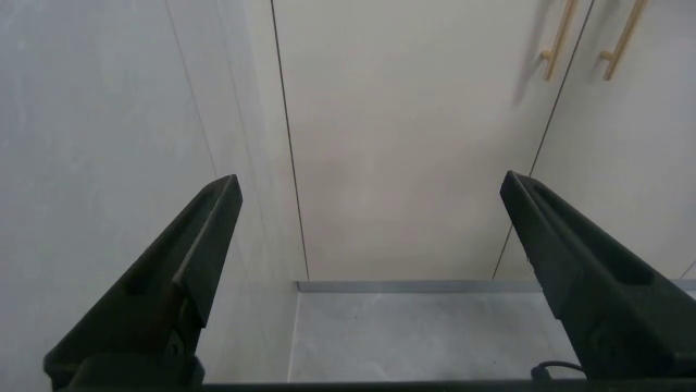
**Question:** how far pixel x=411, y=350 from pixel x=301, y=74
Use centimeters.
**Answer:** That's roughly 60 cm.

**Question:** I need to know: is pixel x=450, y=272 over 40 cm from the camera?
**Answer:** yes

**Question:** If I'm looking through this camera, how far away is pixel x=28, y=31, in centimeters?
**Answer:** 14 cm.

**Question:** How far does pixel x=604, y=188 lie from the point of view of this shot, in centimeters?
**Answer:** The camera is 56 cm from pixel x=604, y=188.

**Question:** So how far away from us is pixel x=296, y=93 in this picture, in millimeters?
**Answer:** About 493 mm.

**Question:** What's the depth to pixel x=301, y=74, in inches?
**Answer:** Roughly 19 in.

